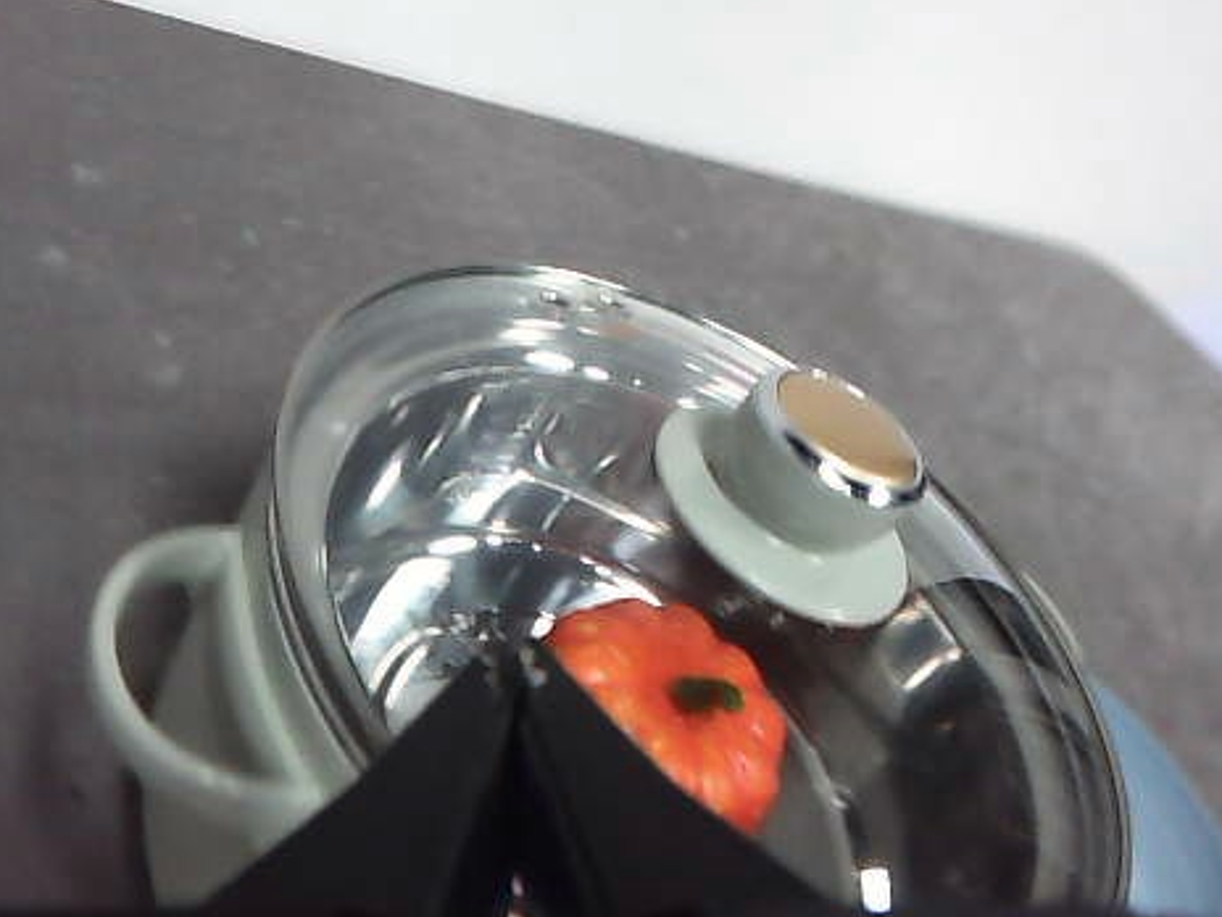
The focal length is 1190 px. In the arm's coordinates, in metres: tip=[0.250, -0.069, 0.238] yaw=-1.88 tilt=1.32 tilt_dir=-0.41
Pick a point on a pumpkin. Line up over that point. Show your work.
Pumpkin: pixel (675, 707)
Where the gripper would land: below the image
Offset right in the image ≈ 0.094 m
Offset up in the image ≈ 0.122 m
Image right, in the arm's axes = (cos(yaw), sin(yaw)) = (cos(-1.88), sin(-1.88)) = (-0.304, -0.953)
Image up, in the arm's axes = (-sin(yaw), cos(yaw)) = (0.953, -0.304)
Move = offset right * image right + offset up * image up = 0.094 * (-0.304, -0.953) + 0.122 * (0.953, -0.304) = (0.088, -0.127) m
New position = tip + move = (0.250, -0.069) + (0.088, -0.127) = (0.338, -0.196) m
Length of the move = sqrt(0.088^2 + (-0.127)^2) = 0.155 m
Already lined up (within 0.02 m)? 0.155 >= 0.02, so no
